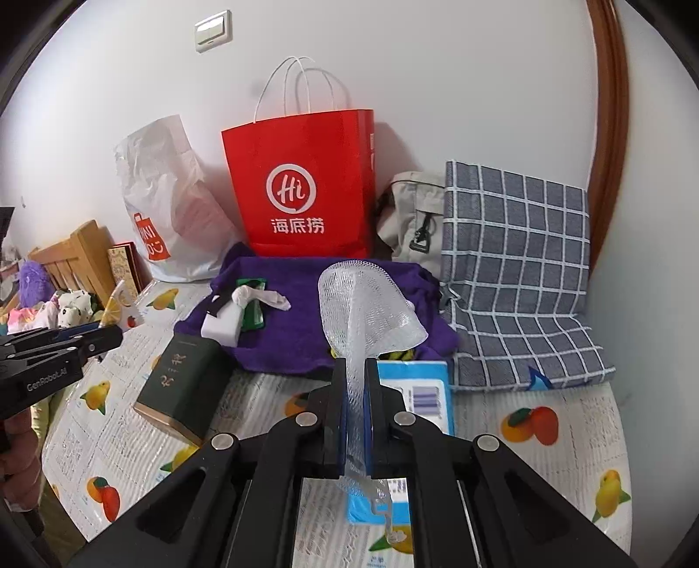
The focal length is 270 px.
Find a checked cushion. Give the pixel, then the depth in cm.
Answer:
[516,271], 33.9 cm

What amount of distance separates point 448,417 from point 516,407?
124 mm

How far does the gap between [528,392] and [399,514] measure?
0.227 meters

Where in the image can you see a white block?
(223, 323)

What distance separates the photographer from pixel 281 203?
41.0 centimetres

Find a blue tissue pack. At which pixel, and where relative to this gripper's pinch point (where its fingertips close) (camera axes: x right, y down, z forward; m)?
(415, 380), offset (0.055, 0.042, 0.111)

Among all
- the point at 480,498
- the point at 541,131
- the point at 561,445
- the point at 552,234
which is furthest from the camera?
the point at 541,131

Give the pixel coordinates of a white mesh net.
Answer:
(367,306)

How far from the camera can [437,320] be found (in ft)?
1.123

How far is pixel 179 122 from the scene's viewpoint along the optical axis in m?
0.309

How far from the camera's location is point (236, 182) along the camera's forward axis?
397mm

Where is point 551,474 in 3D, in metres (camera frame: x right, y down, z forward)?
(0.215, 0.194, 0.185)

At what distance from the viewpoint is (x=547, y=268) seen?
0.334 m

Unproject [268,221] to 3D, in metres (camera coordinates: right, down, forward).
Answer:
(-0.151, -0.131, 0.438)

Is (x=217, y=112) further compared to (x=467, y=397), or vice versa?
(x=217, y=112)

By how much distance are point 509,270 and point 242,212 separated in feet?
1.475

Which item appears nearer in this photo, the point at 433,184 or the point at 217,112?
the point at 433,184

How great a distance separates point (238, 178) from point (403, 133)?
0.300m

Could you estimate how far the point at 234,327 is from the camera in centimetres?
33.3

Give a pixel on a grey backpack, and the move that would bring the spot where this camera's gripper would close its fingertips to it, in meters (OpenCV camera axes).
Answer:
(411, 210), offset (0.087, -0.174, 0.275)

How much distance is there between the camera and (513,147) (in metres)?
0.390

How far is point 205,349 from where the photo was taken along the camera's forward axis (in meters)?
0.273
